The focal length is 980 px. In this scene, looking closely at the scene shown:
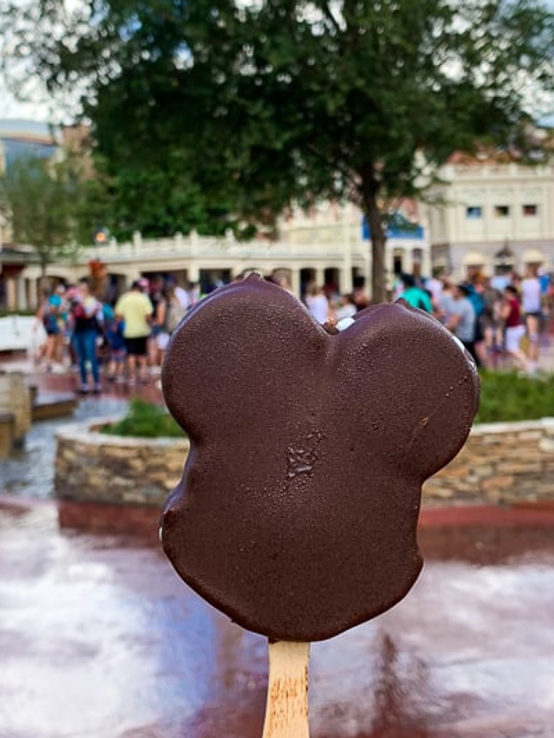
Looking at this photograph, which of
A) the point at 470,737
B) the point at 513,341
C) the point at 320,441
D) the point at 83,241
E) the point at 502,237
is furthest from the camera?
the point at 502,237

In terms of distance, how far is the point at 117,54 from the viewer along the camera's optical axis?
9630 millimetres

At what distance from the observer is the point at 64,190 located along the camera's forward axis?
51.7m

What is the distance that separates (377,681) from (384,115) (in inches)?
252

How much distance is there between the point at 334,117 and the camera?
32.4ft

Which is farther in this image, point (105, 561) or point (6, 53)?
point (6, 53)

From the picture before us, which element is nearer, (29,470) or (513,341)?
(29,470)

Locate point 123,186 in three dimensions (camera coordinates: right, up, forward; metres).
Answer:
(-1.87, 2.23, 12.07)

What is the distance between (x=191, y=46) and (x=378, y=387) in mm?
8433

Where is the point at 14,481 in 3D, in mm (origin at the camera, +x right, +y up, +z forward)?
(-2385, -1022, 8890)

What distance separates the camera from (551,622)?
477 centimetres

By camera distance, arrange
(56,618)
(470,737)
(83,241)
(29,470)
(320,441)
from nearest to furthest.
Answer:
(320,441) < (470,737) < (56,618) < (29,470) < (83,241)

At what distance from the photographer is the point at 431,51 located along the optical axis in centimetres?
969

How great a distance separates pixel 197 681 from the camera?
4207 millimetres

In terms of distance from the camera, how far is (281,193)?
1100cm

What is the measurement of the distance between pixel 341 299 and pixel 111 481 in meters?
16.6

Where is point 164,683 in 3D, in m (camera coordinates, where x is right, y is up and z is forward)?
(-0.49, -1.36, 4.18)

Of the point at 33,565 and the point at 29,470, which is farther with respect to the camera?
the point at 29,470

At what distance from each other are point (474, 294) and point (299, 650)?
14.8m

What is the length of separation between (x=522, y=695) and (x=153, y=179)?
8.68 m

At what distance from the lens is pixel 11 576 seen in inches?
229

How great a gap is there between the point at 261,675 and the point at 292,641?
298 centimetres

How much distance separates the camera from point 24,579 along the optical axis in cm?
576
